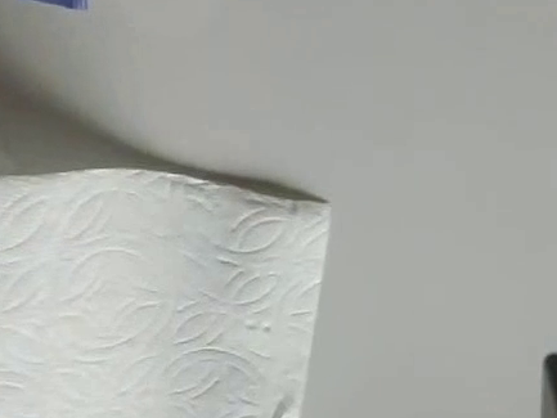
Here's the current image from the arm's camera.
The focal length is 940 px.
I want to know how far the surface at (230, 163) is from the camera. Report lengths in meters. Reply in plain English.
0.414m or so.
what is distance of the surface at (387, 333) to the camera
Report lengths in meters. Reply in plain English.
Its depth is about 0.429m.
From this vantage point, how far off is the bowed white paper napkin at (81, 383)? Report lengths in meters. Reply in plain English.
Somewhere near 0.438m.
i need the depth for the surface at (232, 100)
Report lengths in meters. Reply in plain English.
It's roughly 0.402m from the lens.
Please report the distance between the lens and the surface at (456, 376). Report lengths in meters. Reply in plain English.
It's 0.431m away.
